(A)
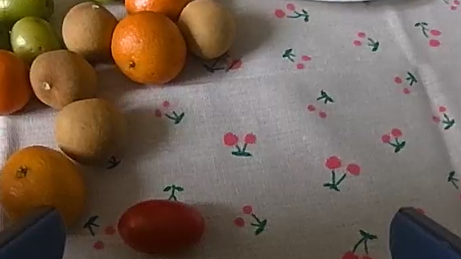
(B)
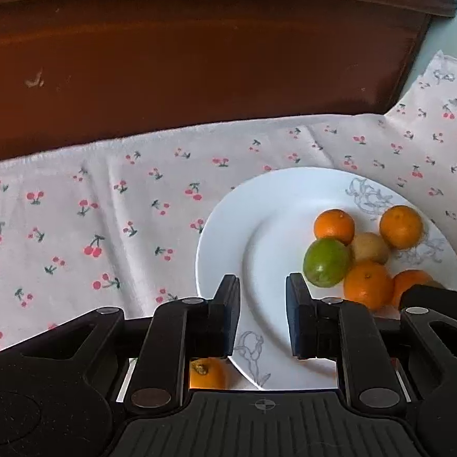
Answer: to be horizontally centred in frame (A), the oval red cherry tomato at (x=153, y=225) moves right.
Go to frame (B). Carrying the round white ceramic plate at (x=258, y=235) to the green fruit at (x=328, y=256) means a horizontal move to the right in the frame.
